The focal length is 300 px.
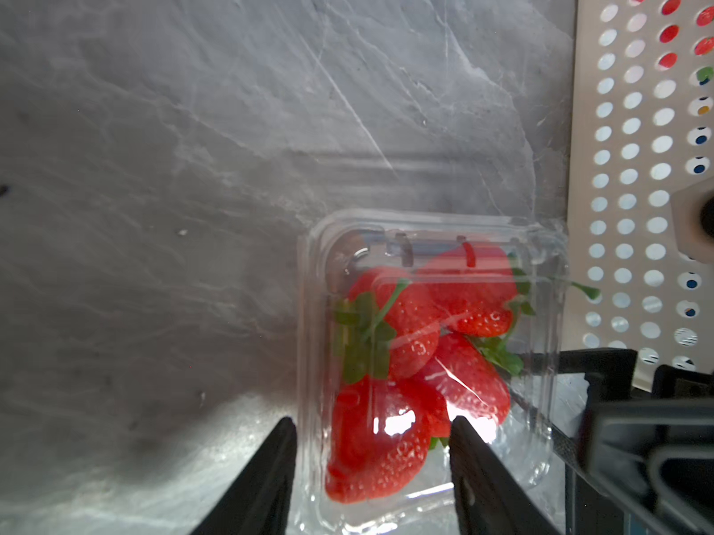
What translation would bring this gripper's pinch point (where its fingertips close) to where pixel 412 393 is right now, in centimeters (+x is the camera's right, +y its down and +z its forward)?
(1.1, -1.0, 0.3)

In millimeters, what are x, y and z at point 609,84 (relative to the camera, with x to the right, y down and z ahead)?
(164, -111, 181)

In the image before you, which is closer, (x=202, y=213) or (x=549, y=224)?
(x=202, y=213)

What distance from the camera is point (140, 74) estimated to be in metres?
0.093

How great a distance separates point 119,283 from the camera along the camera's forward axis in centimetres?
9.5

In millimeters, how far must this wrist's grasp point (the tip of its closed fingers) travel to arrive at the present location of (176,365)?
69

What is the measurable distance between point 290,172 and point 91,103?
0.057 metres

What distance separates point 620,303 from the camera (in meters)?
0.179

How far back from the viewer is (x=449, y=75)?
0.487 feet

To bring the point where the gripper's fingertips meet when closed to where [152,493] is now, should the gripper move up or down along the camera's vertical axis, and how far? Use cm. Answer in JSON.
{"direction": "down", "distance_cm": 1.9}

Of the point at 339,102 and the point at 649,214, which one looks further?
the point at 649,214

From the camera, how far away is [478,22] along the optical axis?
0.156 meters

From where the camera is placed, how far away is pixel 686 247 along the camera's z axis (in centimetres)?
12.9

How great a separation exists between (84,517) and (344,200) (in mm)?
125

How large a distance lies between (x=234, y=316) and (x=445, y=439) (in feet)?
0.280

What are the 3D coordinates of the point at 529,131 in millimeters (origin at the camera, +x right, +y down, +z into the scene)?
(109, -81, 181)

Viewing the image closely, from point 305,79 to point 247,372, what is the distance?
0.105m

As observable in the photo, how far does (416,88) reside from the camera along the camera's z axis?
0.140m

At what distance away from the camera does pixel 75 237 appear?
0.089 meters

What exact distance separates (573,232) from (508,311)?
132mm

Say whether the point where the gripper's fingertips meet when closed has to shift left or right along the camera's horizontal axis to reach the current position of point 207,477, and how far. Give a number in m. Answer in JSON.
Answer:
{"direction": "left", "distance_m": 0.059}

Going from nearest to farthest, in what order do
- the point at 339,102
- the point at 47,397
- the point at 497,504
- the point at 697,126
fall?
1. the point at 497,504
2. the point at 47,397
3. the point at 339,102
4. the point at 697,126

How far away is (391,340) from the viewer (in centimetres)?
9.6

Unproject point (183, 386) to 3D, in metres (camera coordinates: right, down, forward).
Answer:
(-0.057, 0.037, 0.104)

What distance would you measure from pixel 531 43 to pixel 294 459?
23.8cm

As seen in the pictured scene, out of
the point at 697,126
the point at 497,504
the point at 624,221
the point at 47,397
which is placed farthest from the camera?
the point at 624,221

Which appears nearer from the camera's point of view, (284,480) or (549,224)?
(284,480)
